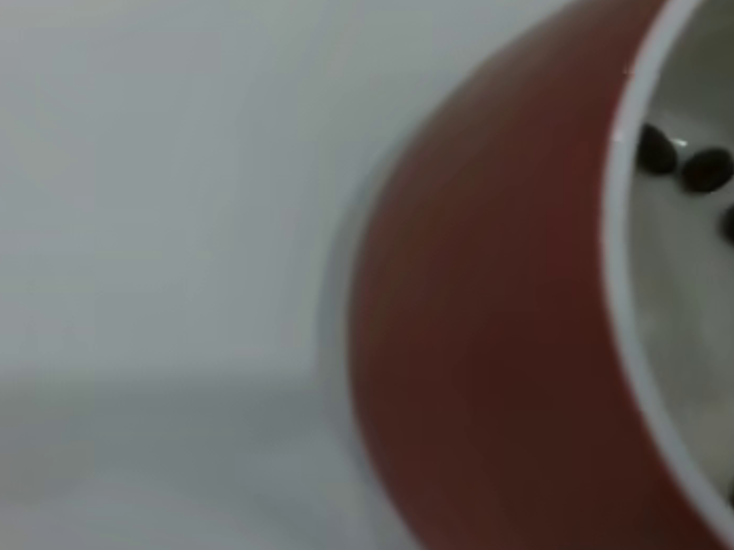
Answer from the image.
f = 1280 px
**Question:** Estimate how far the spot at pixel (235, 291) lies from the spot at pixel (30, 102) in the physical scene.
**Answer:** 43 mm.

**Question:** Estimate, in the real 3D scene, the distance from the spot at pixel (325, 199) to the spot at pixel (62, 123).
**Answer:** 43 mm.

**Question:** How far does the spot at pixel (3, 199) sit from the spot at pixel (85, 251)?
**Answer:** 15 mm.

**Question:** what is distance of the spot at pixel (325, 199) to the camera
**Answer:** 207 mm.

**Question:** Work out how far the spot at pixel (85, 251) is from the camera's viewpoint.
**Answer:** 196 mm.

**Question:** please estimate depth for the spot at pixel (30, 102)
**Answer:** 199 mm.

